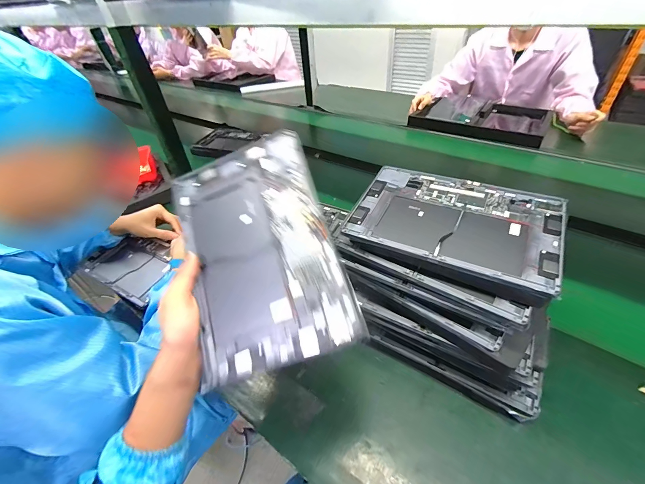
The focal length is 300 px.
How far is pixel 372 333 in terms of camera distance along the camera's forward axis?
19.24 inches

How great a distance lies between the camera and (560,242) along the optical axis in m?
0.358

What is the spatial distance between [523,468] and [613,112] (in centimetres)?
264.6

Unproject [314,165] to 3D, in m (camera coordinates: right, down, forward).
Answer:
(-0.028, -0.261, 1.030)

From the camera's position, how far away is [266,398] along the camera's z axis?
1.542 ft

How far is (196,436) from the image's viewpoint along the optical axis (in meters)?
0.640

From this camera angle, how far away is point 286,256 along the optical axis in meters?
0.334

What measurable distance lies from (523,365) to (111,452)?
468 mm

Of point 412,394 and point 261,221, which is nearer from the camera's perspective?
point 261,221

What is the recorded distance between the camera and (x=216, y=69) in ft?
6.340

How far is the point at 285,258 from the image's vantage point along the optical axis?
0.335 meters

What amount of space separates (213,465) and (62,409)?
2.817ft

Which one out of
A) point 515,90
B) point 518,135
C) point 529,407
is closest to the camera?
point 529,407

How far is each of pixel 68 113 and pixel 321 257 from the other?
439 millimetres

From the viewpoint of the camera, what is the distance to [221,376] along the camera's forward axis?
0.307m

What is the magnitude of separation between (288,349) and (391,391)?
231 millimetres

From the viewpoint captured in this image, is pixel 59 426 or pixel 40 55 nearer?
pixel 59 426

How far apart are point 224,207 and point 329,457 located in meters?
0.353

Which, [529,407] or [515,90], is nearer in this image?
[529,407]

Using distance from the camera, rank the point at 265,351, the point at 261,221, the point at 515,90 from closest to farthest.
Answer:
the point at 265,351 → the point at 261,221 → the point at 515,90

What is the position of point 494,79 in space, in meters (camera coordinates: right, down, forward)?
(0.719, -0.679, 1.263)

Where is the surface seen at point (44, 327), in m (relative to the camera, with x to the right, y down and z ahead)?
(-0.318, 0.098, 0.345)

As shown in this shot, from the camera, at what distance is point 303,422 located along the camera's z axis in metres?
0.429
